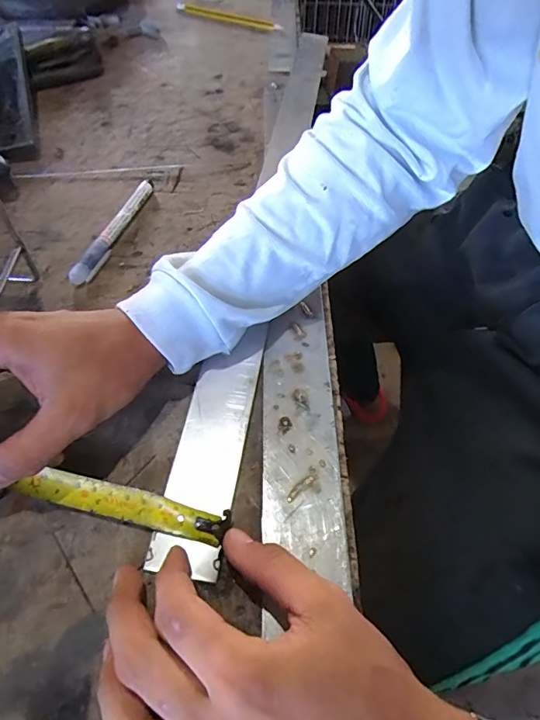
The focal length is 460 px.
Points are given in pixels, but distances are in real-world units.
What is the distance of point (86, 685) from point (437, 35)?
15.35 inches

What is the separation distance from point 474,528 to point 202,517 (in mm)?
222

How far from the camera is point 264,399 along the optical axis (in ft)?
1.01

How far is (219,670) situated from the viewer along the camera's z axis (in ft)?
0.57

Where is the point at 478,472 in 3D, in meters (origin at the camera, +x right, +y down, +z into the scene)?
(0.169, 0.091, 0.371)

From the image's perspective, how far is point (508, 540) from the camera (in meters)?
0.34

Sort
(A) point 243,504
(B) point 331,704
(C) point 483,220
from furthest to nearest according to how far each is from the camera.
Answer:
(C) point 483,220, (A) point 243,504, (B) point 331,704

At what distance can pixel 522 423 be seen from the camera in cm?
36.9

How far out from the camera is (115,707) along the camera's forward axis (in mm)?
189

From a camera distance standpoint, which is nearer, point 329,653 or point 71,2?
point 329,653

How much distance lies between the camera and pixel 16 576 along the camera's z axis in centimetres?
24.3

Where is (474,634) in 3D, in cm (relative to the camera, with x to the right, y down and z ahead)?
(14.6, 19.6, 32.8)

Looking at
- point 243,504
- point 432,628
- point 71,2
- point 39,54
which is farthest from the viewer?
point 71,2

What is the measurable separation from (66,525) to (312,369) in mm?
181

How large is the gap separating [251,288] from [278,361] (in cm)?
5.7

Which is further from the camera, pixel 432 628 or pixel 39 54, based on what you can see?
pixel 39 54

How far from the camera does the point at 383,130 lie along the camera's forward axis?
29.8cm

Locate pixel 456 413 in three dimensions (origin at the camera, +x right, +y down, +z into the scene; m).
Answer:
(0.168, 0.048, 0.412)

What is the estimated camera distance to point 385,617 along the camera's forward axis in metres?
0.34

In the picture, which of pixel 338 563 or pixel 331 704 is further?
pixel 338 563

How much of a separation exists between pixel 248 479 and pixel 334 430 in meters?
0.06

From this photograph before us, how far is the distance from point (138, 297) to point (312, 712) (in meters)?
0.23

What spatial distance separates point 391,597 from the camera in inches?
13.66
